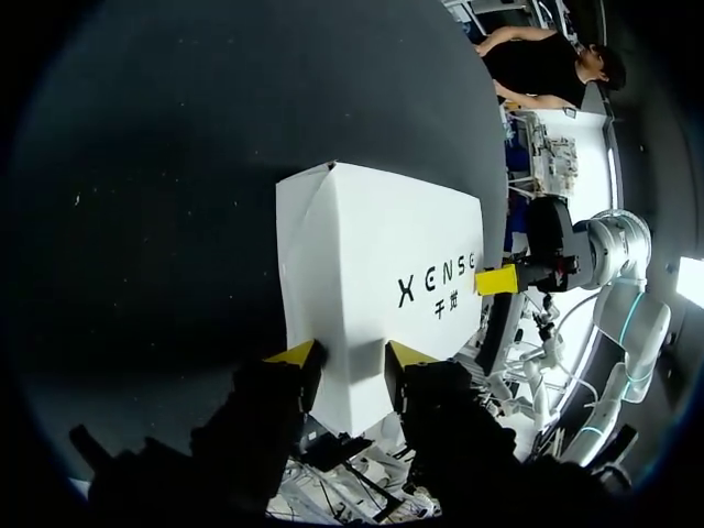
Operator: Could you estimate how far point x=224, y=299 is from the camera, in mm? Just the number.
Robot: 96
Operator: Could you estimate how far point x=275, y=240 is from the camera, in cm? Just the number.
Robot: 11.2
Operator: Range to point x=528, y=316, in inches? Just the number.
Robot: 126.9
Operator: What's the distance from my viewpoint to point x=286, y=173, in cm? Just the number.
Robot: 11.0
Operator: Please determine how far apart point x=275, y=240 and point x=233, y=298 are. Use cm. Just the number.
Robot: 3.6
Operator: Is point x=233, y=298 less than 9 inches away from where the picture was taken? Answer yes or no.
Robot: Yes.
